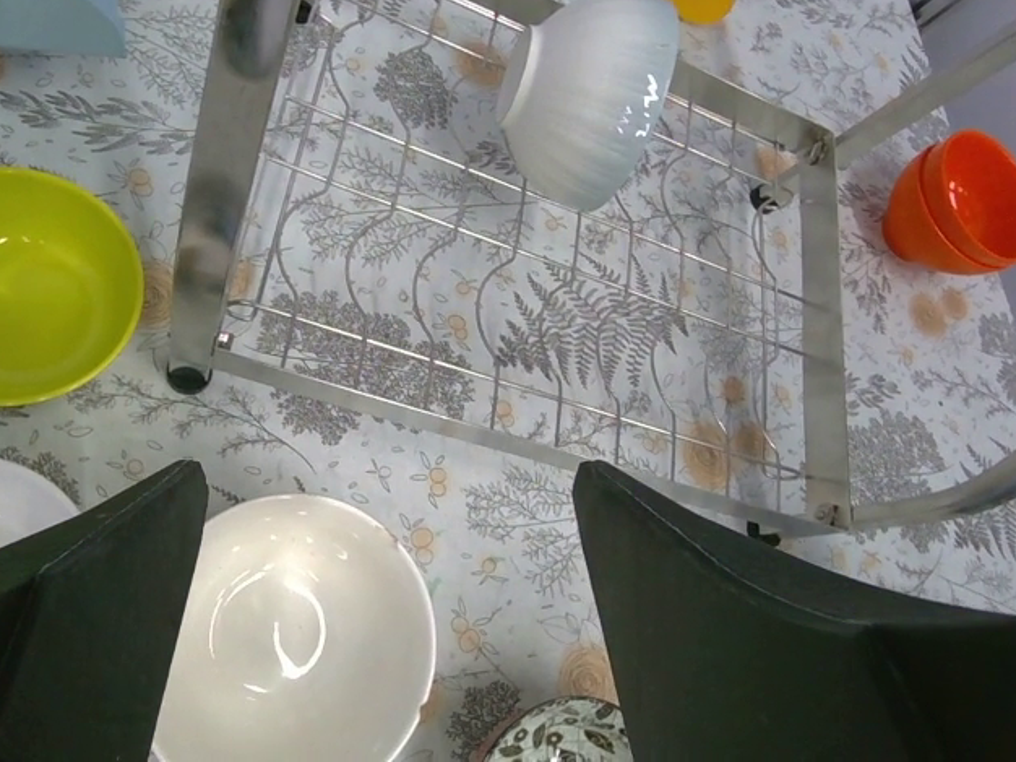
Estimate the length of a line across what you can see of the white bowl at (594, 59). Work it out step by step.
Actual span ≈ 8.4 cm
Opposite edges: (508, 68), (659, 114)
Span in pixels = sqrt((659 - 508)^2 + (114 - 68)^2) = 158 px
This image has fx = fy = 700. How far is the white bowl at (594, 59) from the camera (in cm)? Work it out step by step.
Depth = focal length * actual span / span in pixels = 700 * 8.4 / 158 = 37.2 cm
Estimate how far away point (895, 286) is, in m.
0.57
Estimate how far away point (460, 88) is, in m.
0.48
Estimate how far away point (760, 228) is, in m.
0.54
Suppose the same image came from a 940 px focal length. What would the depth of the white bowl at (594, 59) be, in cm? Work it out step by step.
Depth = focal length * actual span / span in pixels = 940 * 8.4 / 158 = 50.0 cm
